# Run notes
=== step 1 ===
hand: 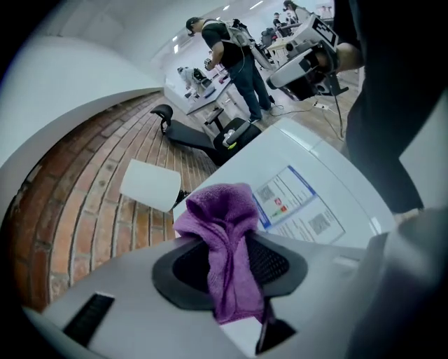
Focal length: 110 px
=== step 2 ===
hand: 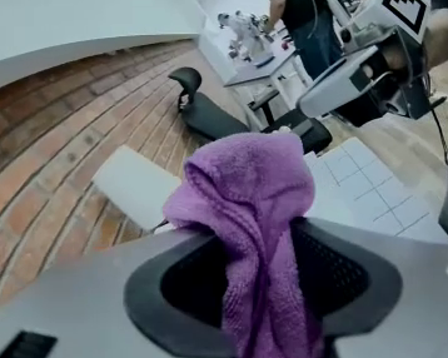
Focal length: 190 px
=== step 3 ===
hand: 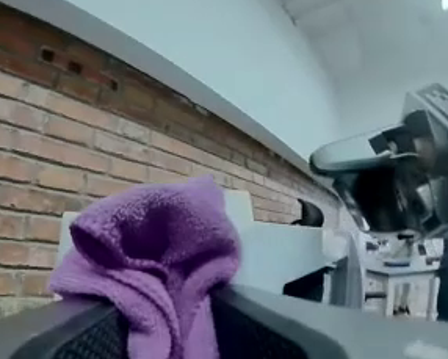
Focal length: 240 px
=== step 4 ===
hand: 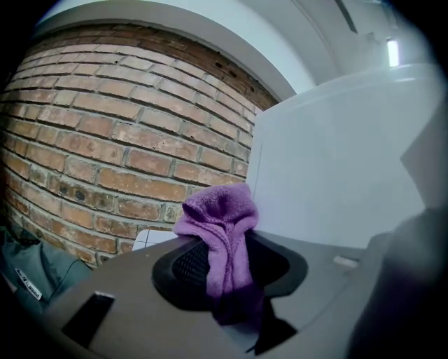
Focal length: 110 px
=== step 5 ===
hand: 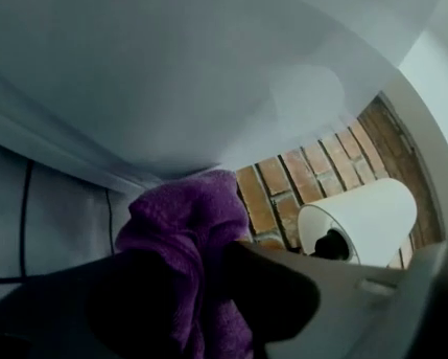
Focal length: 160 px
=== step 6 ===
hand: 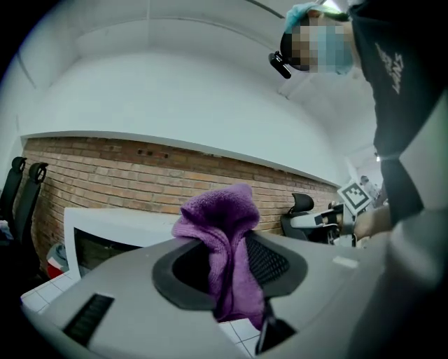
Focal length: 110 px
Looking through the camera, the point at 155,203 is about 57.9 cm away.
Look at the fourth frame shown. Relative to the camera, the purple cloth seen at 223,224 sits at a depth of 8.5 cm.
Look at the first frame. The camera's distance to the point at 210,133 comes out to 204.3 cm.
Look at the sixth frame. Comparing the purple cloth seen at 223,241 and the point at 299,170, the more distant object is the point at 299,170.
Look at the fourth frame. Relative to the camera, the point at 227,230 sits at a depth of 8.4 cm.
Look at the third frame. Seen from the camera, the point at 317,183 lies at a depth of 213.9 cm.
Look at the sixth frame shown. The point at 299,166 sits 97.3 cm from the camera.
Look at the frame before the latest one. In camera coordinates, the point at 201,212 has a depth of 9.2 cm.
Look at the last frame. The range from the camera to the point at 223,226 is 10.1 cm.
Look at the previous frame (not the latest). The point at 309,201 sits 33.2 cm from the camera.
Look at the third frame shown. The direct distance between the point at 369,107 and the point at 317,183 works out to 168.3 cm.
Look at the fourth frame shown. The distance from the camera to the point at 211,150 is 31.8 cm.
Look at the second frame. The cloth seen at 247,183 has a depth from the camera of 9.8 cm.
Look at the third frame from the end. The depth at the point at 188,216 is 8.3 cm.
